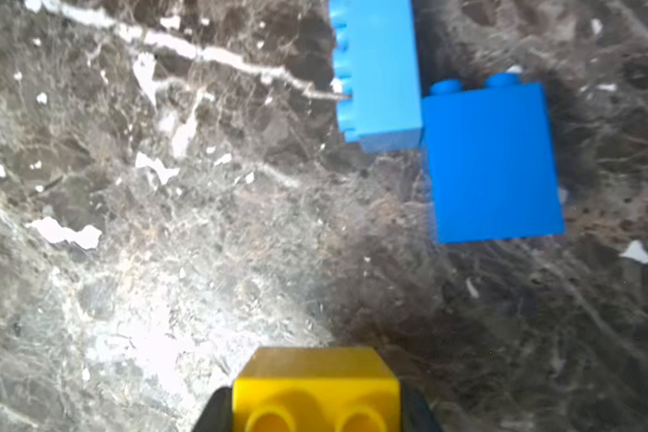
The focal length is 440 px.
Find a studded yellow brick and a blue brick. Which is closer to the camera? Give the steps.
Studded yellow brick: at (317, 403), depth: about 8.1 cm
Blue brick: at (486, 127), depth: about 12.1 cm
Depths: 8.1 < 12.1
Closer to the camera: studded yellow brick
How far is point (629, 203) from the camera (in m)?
0.139
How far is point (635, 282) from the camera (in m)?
0.136
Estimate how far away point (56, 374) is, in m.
0.167
